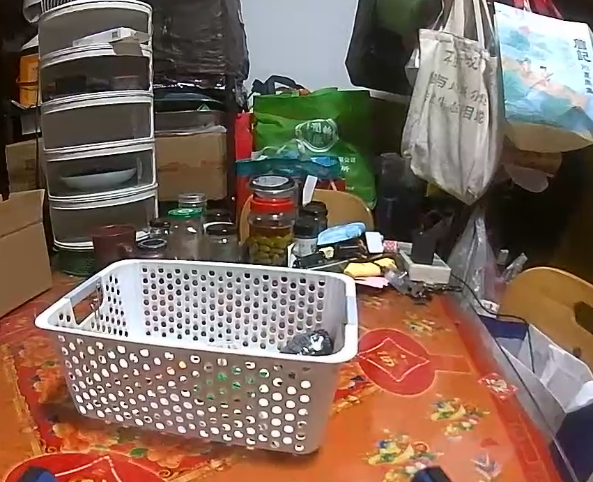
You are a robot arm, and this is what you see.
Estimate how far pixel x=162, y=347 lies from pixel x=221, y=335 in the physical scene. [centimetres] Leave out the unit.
22.0
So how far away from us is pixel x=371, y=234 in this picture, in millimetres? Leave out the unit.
920
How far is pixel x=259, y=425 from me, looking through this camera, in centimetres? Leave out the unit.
35.5
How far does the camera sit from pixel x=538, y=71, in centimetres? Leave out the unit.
79.6
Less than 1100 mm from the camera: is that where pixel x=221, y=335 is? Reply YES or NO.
YES
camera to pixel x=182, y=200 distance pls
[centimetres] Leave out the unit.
86.0
